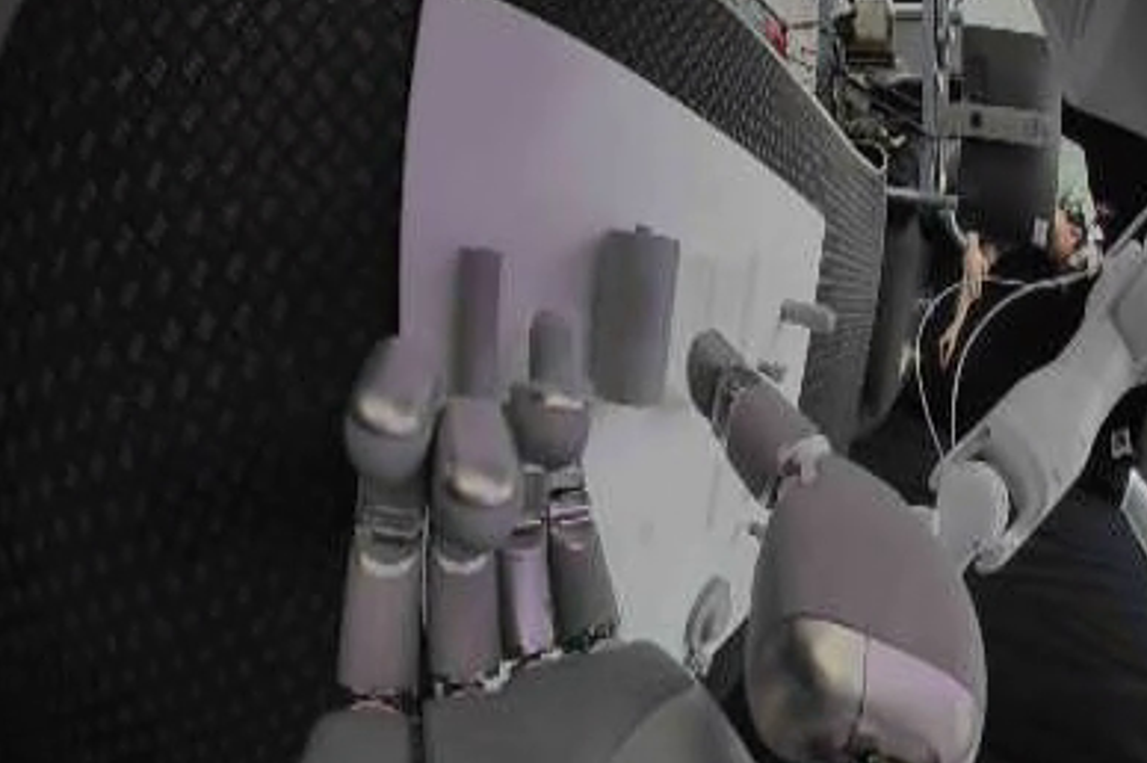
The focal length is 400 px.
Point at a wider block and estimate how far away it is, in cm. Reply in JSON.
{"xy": [634, 314], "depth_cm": 16.7}
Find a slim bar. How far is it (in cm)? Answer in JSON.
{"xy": [477, 326], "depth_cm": 12.7}
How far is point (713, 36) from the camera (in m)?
0.194
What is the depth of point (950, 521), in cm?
31.4
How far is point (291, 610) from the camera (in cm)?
10.7
